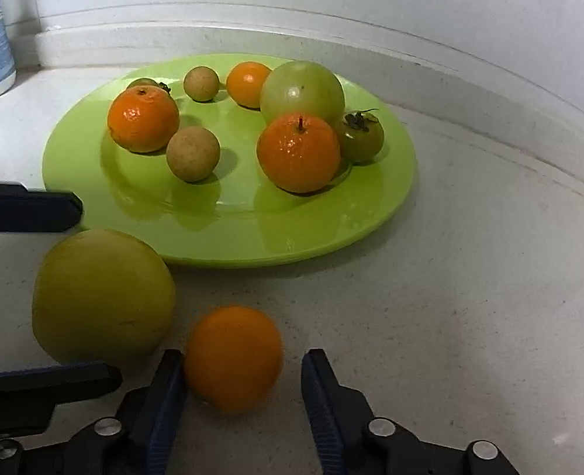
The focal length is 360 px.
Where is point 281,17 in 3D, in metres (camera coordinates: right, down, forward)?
(-0.003, -0.182, 0.260)

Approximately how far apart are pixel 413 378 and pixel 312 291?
2.19 inches

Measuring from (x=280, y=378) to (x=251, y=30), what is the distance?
10.35 inches

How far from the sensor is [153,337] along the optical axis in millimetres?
100

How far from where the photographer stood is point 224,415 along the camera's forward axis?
0.111m

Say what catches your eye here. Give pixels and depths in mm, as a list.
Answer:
- loose orange (234,357): 95 mm
- green plate (390,205): 164 mm
- table (501,328): 151 mm

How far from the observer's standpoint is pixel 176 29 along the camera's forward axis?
267mm

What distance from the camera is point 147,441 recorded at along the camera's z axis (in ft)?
0.216

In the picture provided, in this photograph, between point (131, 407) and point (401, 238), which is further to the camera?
point (401, 238)

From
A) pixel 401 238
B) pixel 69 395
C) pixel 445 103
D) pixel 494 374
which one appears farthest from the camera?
pixel 445 103

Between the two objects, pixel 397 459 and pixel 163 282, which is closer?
pixel 397 459

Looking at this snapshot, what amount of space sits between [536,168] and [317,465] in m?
0.296

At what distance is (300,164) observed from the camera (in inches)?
6.36

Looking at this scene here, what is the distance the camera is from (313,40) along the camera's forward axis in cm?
26.0

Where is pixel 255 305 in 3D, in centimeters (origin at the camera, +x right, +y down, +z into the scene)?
(-1.4, 2.7, 14.2)

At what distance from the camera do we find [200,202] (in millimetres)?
171

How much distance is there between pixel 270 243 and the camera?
0.143 metres

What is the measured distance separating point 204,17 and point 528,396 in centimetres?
34.8
